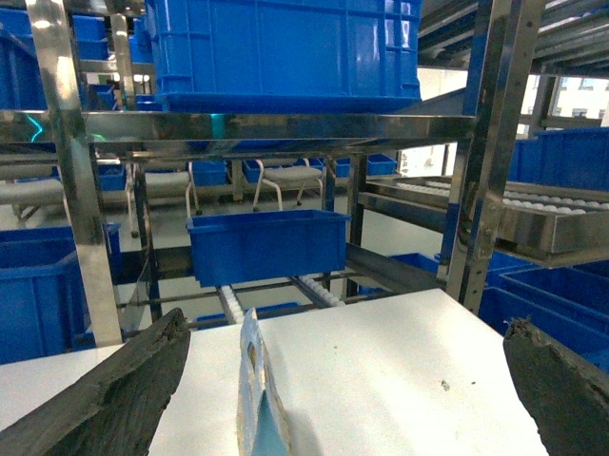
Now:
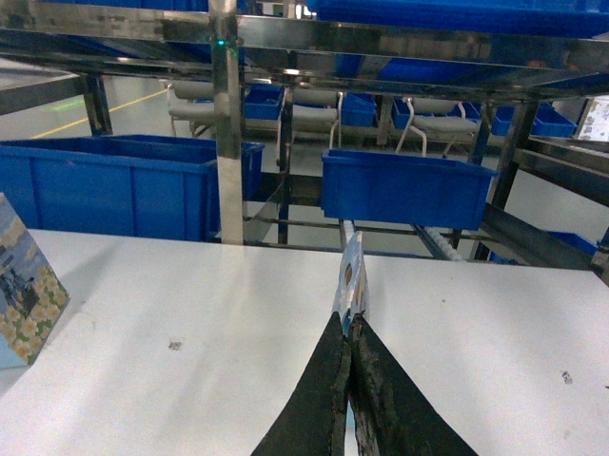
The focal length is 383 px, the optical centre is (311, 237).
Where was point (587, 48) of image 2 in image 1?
[394, 122]
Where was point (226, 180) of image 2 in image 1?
[93, 279]
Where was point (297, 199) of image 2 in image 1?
[165, 272]
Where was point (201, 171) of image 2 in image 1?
[55, 272]
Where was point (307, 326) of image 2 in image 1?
[215, 412]
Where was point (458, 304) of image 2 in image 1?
[348, 346]
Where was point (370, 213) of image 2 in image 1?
[246, 274]
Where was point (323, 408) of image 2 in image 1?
on the gripper
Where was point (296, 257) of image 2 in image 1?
hidden
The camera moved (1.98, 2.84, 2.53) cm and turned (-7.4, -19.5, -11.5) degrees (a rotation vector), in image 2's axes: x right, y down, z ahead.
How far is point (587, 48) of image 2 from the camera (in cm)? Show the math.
Same point in image 1: (394, 122)
Lens distortion: small
Without the rotation = (394, 122) rotated by (7.4, 19.5, 11.5) degrees = (590, 79)
Parallax in y = 79 − 48 = 31 px
Pixels from centre = 79 − 237 = -158 px
Depth = (focal length × move down − pixels from centre × move ahead) ÷ parallax = (383 × 2.84 − (-158) × 2.53) ÷ 31 = (1087.72 − (-399.74)) ÷ 31 = 1487.46 ÷ 31 = 48.0 cm
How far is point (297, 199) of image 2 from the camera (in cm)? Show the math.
Same point in image 1: (165, 272)
Lens distortion: small
Without the rotation = (165, 272) rotated by (7.4, 19.5, 11.5) degrees = (302, 206)
Parallax in y = 206 − 199 = 7 px, too small to triangulate
Estimated depth ≈ 137.4 cm
